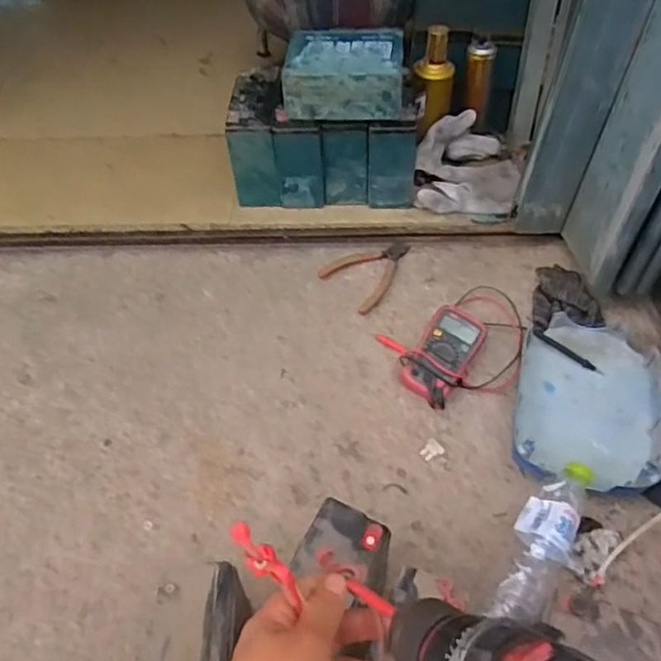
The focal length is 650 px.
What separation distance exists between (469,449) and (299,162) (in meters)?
0.538

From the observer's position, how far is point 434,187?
1.104 m

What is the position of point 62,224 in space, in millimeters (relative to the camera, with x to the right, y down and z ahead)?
(-479, -190, 1168)

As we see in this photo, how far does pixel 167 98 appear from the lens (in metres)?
1.462

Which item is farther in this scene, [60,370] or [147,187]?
[147,187]

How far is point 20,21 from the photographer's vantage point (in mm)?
1753

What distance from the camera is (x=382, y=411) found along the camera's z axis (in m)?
0.908

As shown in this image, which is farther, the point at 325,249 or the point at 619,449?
the point at 325,249

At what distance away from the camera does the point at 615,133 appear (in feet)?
2.873

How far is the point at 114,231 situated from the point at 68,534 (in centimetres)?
52.2

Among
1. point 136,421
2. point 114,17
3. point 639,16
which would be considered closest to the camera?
point 639,16

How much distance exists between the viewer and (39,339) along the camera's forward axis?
1.015 m

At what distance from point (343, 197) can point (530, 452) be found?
0.544m

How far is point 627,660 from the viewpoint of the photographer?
562 mm

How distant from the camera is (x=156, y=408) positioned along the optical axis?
3.048 feet

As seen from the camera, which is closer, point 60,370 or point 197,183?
point 60,370

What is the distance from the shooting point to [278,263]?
3.497ft

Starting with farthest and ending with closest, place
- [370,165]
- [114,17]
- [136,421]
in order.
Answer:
[114,17] > [370,165] > [136,421]

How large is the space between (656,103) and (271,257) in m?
0.589

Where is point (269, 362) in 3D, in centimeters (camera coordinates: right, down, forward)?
(-8.9, 4.7, 96.0)

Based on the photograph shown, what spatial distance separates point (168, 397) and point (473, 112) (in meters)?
0.694

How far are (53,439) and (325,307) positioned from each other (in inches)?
17.03

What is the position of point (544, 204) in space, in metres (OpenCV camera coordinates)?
(0.323, -0.190, 0.986)
